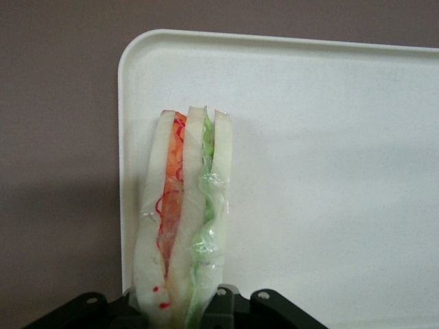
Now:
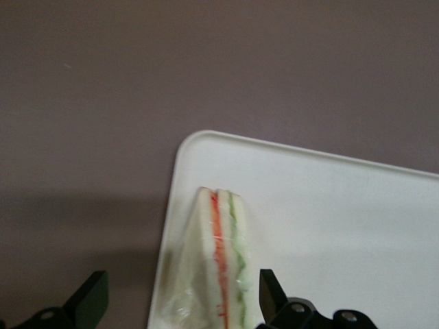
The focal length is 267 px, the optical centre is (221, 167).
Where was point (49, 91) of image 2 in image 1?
out of view
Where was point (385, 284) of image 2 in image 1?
[429, 213]
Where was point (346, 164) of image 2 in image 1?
[363, 56]
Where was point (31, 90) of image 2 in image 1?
out of view
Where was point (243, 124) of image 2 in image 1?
[208, 16]
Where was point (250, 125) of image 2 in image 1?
[218, 17]
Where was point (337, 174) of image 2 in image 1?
[352, 73]
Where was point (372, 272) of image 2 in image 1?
[410, 200]
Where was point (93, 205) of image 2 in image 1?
[14, 163]
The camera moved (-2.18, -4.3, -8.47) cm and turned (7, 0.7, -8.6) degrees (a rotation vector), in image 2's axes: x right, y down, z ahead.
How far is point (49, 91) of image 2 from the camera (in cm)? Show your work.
Same point in image 1: out of view, so can't triangulate
Depth ≈ 27.8 cm
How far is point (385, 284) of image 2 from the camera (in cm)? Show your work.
Same point in image 1: (429, 213)
Lens distortion: small
Corrected for the turn = (429, 213) rotated by (-7, -0.7, 8.6) degrees = (419, 278)
Parallax in x = 419 - 385 = 34 px
Pixels from centre = 419 - 221 = 198 px
Depth = (focal length · move right - pixels from centre · move ahead) / parallax = (267 · (-2.18) - 198 · (-8.47)) / 34 = (-582.06 - (-1677.06)) / 34 = 1095 / 34 = 32.2 cm
